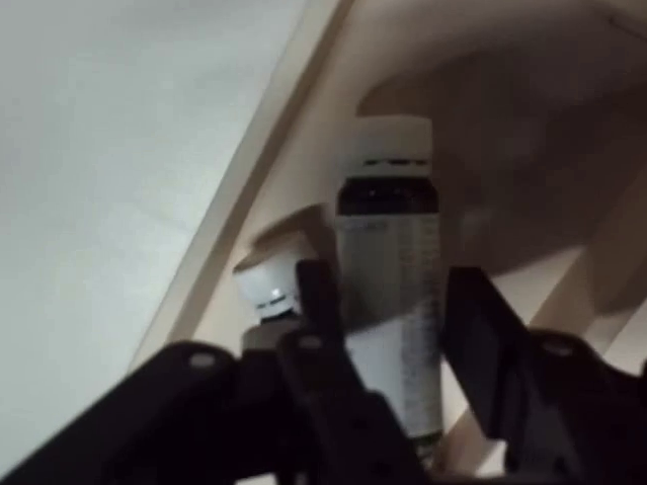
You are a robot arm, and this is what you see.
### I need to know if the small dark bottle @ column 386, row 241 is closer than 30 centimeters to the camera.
Yep.

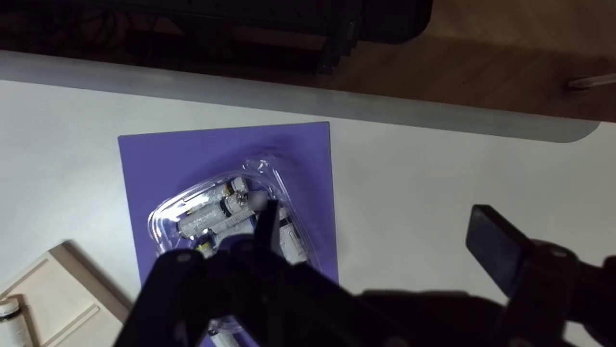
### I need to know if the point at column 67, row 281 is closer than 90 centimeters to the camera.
Yep.

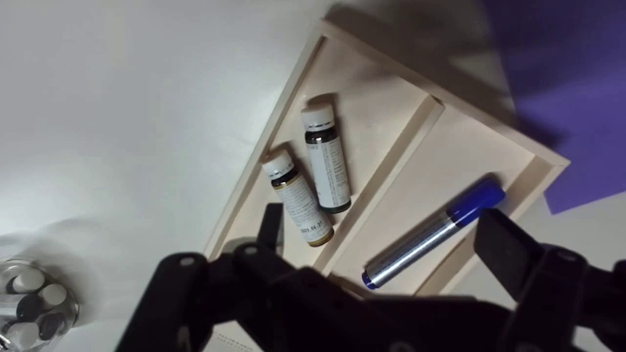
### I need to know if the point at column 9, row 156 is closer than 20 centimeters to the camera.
Nope.

